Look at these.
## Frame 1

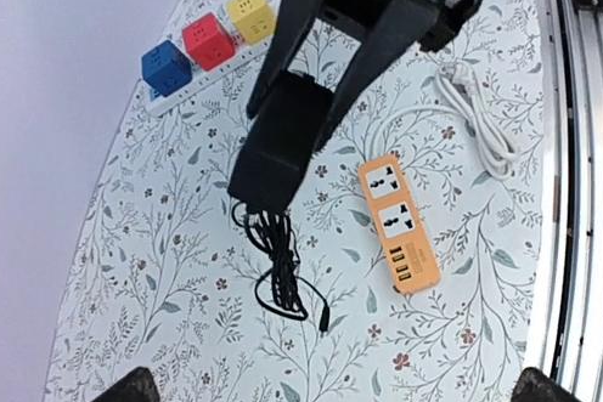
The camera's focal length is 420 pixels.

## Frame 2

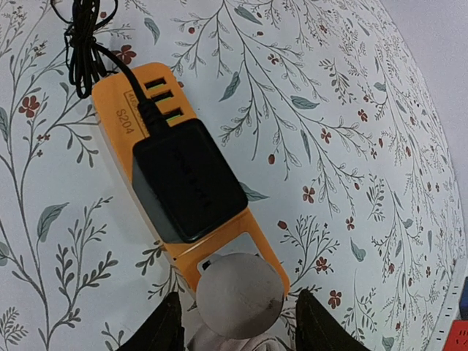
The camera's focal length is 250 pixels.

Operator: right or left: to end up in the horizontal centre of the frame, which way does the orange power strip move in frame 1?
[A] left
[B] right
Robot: [A]
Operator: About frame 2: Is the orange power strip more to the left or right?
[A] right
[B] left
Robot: [B]
